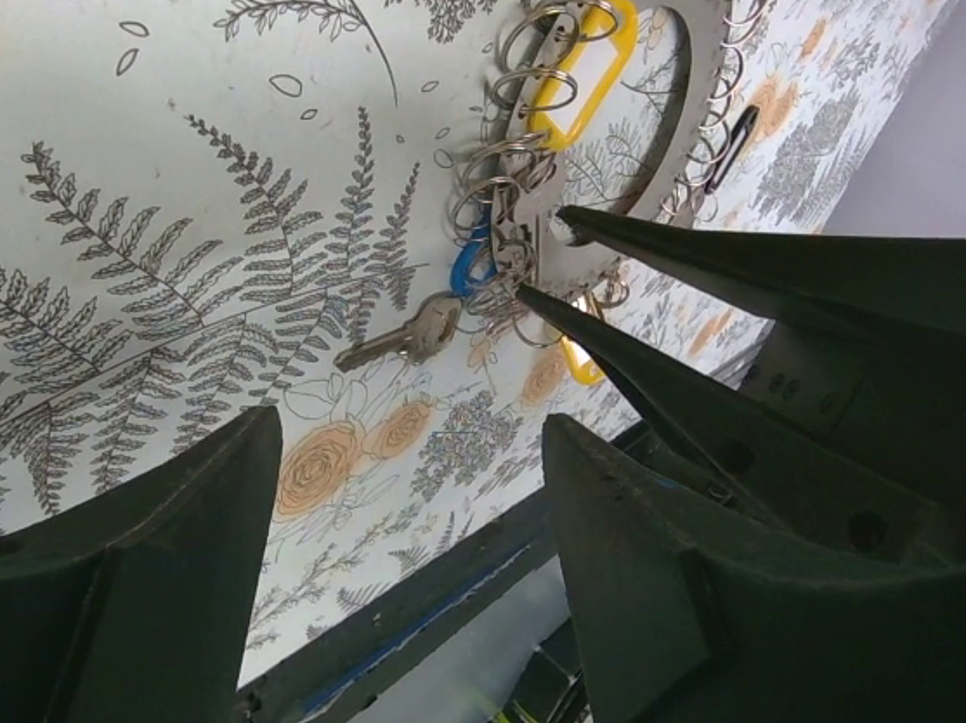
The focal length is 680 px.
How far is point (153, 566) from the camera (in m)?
0.080
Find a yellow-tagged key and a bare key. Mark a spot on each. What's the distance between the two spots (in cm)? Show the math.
Yellow-tagged key: pixel (595, 61), depth ≈ 20.1 cm
Bare key: pixel (422, 338), depth ≈ 22.9 cm
Offset in the image plane ≈ 9.7 cm
Depth offset = 22.9 - 20.1 = 2.8 cm
Straight-line distance = √(offset in the image plane² + depth offset²) = √(9.7² + 2.8²) = 10.1 cm
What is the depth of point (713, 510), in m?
0.090
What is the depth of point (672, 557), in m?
0.074
